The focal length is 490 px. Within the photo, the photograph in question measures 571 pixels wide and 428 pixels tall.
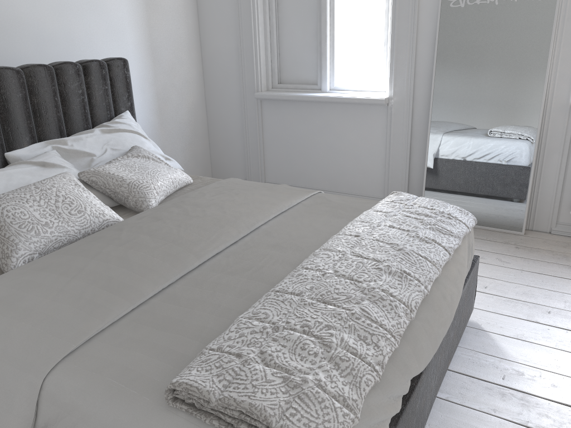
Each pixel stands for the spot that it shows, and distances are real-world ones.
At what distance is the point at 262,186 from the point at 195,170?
6.78 ft

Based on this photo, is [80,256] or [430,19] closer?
[80,256]

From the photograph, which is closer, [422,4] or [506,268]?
[506,268]

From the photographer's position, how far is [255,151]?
4.18m

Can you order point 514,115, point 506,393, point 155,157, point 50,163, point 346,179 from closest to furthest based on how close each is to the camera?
point 506,393, point 50,163, point 155,157, point 514,115, point 346,179

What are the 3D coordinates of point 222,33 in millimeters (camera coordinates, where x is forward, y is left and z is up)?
(3998, 507, 1444)

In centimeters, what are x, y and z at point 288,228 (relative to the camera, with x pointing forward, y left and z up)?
(193, -1, -6)

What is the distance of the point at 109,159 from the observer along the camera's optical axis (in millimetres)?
2553

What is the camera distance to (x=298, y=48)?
3.87 metres

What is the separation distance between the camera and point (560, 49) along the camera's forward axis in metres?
2.85

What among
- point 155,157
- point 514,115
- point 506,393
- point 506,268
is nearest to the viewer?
point 506,393

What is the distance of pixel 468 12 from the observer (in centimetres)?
302

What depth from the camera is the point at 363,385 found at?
3.52 feet

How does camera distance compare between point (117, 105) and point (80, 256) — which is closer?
point (80, 256)

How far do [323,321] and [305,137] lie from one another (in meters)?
2.81

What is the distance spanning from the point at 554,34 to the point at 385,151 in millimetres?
1263

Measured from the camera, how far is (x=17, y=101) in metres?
2.35

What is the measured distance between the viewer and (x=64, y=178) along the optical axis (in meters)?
2.05

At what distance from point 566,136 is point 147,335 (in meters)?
2.76

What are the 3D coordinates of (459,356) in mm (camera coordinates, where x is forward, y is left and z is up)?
(2032, -716, -592)

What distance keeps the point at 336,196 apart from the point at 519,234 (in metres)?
1.52

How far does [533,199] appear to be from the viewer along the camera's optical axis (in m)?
3.17

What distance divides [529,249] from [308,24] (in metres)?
2.24
